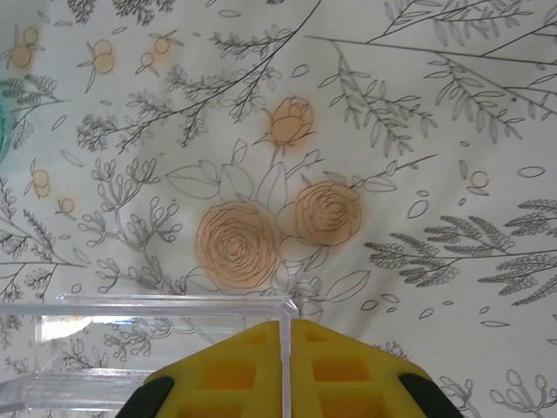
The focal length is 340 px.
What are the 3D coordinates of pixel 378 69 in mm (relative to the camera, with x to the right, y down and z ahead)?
(37, -53, 128)

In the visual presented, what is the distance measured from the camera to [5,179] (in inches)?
6.83

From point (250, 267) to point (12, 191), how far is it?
0.435 ft

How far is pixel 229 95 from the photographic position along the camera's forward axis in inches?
5.59

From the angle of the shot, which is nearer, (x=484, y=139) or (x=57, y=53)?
(x=484, y=139)

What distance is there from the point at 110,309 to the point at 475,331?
0.529 feet

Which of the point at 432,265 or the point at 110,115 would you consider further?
the point at 110,115

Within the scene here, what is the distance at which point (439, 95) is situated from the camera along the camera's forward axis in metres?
0.123

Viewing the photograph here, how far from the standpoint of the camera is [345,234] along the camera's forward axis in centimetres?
13.5

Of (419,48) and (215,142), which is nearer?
(419,48)

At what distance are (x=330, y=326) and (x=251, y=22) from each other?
0.129 m

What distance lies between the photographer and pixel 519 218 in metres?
0.120

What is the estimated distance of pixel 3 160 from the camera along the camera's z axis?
0.172 meters

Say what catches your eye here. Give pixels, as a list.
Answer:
- clear plastic box (165, 344)

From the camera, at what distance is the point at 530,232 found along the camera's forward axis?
120mm

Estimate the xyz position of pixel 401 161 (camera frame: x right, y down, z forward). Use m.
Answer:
(0.046, -0.018, 0.128)

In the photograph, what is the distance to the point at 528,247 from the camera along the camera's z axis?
120 millimetres
